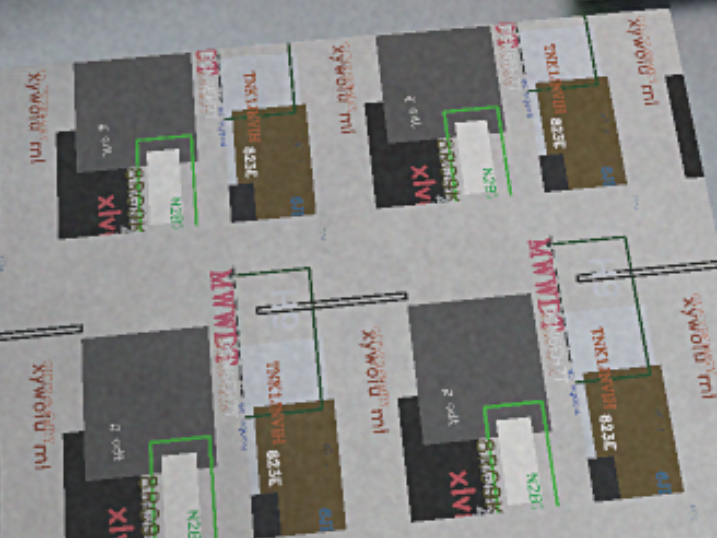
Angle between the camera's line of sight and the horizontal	69 degrees
